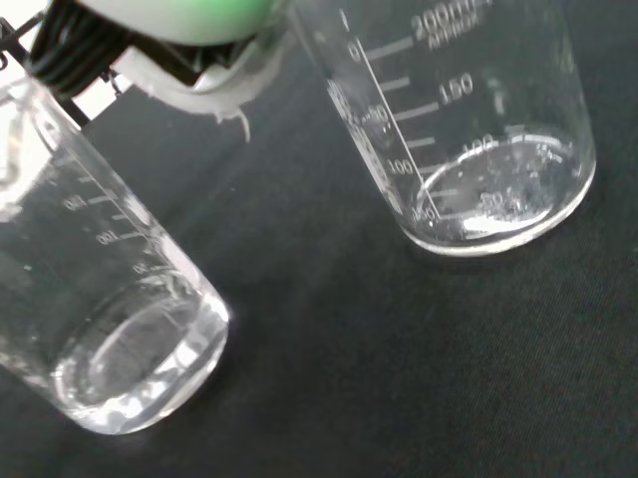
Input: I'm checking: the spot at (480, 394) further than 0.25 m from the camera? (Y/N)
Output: N
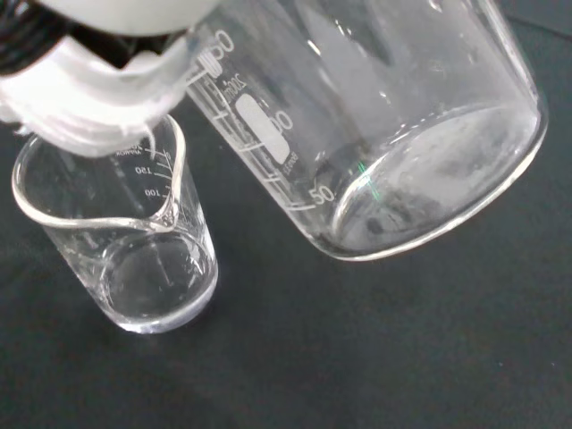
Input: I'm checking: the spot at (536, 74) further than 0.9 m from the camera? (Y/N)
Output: N
